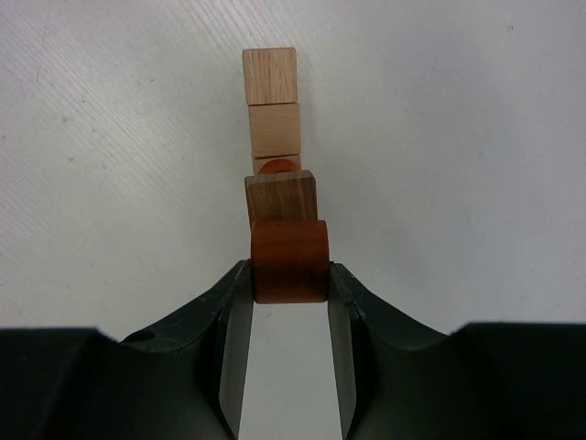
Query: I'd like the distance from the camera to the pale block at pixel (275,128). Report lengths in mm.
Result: 212 mm
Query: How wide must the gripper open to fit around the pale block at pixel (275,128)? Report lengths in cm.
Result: 2.9 cm
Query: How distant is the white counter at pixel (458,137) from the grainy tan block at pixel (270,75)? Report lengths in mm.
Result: 147 mm
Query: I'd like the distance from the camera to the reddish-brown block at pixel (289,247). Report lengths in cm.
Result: 13.6 cm
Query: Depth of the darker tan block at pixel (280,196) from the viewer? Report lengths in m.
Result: 0.147 m
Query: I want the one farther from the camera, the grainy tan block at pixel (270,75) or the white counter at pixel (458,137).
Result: the white counter
